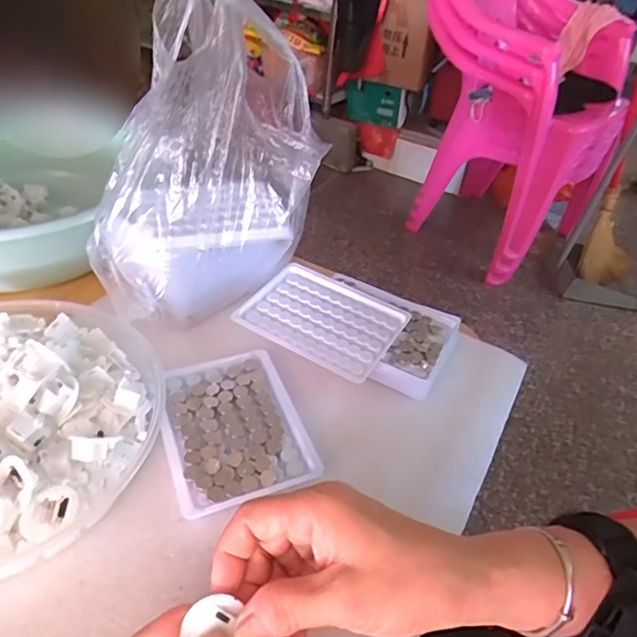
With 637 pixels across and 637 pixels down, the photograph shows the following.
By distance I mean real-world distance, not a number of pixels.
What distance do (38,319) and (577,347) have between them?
5.214 feet

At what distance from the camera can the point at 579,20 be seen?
69.36 inches

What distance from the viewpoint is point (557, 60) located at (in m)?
1.403

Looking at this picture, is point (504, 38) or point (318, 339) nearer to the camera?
point (318, 339)

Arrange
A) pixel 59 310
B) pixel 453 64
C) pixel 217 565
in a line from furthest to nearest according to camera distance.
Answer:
1. pixel 453 64
2. pixel 59 310
3. pixel 217 565

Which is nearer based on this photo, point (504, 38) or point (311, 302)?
point (311, 302)

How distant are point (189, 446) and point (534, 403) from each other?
50.40 inches

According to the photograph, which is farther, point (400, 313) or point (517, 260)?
point (517, 260)

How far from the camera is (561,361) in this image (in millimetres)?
1589

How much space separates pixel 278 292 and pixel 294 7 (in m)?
2.280

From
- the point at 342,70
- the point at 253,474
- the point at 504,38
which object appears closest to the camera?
the point at 253,474

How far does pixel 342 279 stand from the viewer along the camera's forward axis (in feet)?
1.679

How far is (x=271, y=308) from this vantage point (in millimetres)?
468

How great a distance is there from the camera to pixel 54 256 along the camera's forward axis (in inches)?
18.67

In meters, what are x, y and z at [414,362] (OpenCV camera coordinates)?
(0.080, 0.037, 0.443)

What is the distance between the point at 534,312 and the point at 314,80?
4.618 feet

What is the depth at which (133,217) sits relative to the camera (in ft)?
1.381

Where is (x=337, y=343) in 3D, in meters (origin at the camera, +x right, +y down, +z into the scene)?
(0.016, 0.021, 0.444)

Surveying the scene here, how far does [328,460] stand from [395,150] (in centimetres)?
227.1

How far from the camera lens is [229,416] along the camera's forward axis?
394mm

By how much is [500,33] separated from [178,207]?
152.7 cm

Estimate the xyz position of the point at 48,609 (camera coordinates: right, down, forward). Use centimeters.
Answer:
(-15.2, 16.4, 29.9)

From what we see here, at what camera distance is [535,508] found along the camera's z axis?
118.9cm
